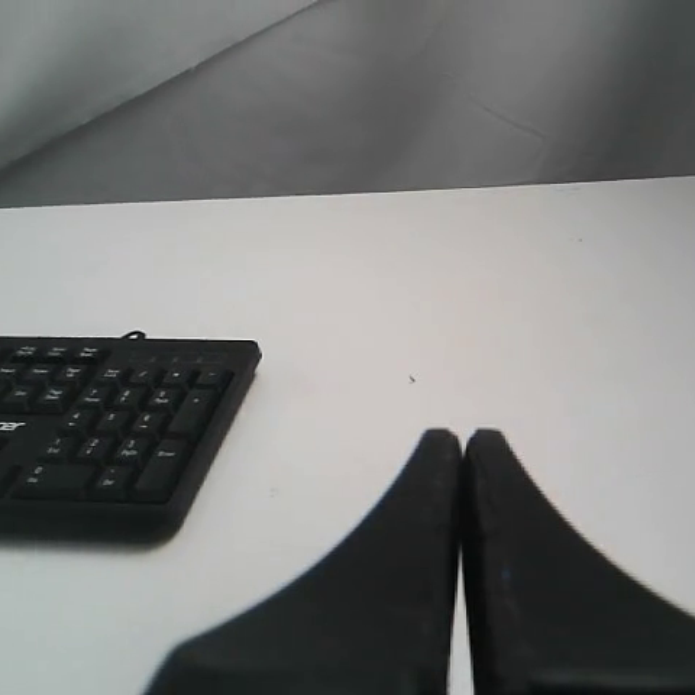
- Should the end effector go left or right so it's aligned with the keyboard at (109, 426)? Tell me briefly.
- Hmm, left.
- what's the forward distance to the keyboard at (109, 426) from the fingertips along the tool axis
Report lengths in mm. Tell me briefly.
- Looks like 229mm.
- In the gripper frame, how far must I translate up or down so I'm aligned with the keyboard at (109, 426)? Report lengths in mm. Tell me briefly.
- You'd move 108mm down.
